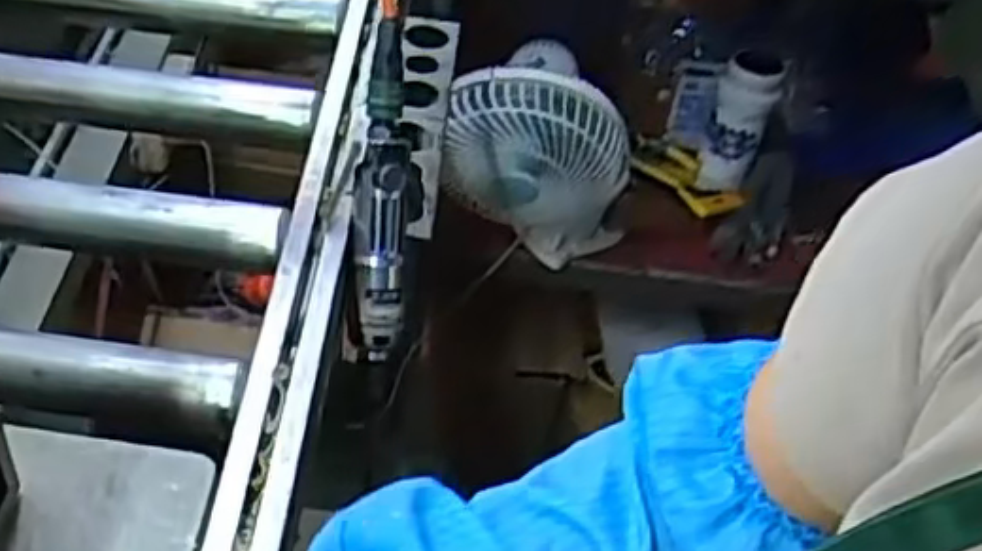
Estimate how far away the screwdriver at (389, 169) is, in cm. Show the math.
Opposite edges: (389, 18), (387, 357)
Physical size parallel to the image plane ≈ 23.1 cm
Apparent size = √((389 - 387)² + (357 - 18)²) = 339 px
Focal length ≈ 1090 px
Depth = focal length × physical size / apparent size = 1090 × 23.1 / 339 = 74.3 cm
